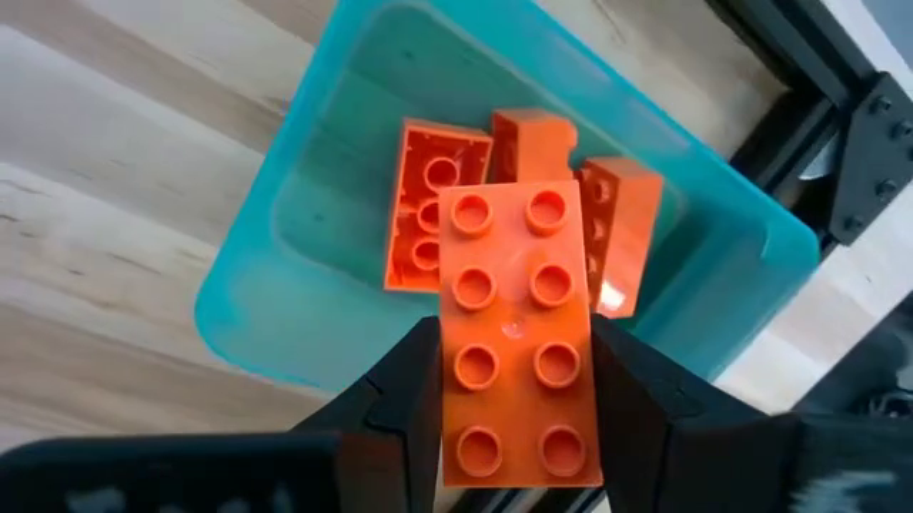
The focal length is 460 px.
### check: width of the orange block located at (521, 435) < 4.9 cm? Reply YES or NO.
YES

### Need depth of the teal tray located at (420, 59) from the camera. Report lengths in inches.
6.8 in

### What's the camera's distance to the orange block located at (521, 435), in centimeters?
9.0 cm

